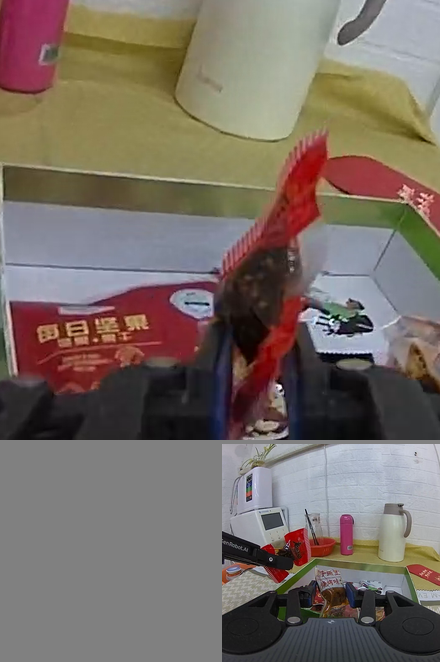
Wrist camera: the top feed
Length of the straight line joining the point at column 332, row 437 and the cream thermos jug at pixel column 273, row 12 in centimeters? Leave out the unit.
=> 51.1
Is distance camera to the cream thermos jug at pixel column 273, row 12 smaller than 90 centimeters? Reply YES or NO.
=> YES
Of the point at column 181, row 176 and the point at column 340, row 223, which lies nearer to the camera?
=> point at column 340, row 223
How far from the camera would you say the point at column 332, row 437 is in centimeters? Leave out the unit.
=> 10.0
Which of the point at column 399, row 291 and the point at column 120, row 399 is at the greater distance from the camera?
=> point at column 399, row 291
I want to know how far the point at column 151, row 12 is from the camera. Use centimeters. Leave out the unit.
=> 64.1
